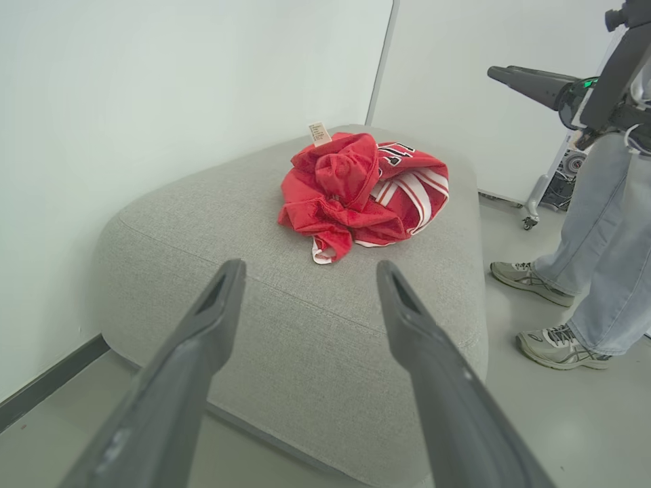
the spot at 357,261 / the spot at 249,104 distance (metres):
0.532
the spot at 274,402 camera depth (metres):
0.411
lens-to-spot at 525,200 distance (metres):
1.805
viewer distance to the spot at 580,378 (metres):
0.825
farther from camera (the spot at 478,388 vs the spot at 357,261):
spot at 357,261
